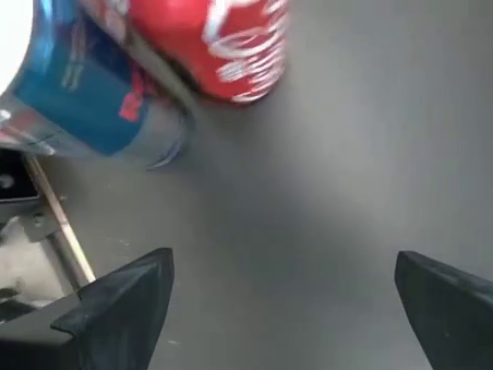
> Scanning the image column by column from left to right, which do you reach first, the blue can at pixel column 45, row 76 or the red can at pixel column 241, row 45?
the blue can
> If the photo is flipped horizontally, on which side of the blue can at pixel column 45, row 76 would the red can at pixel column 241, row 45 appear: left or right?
left
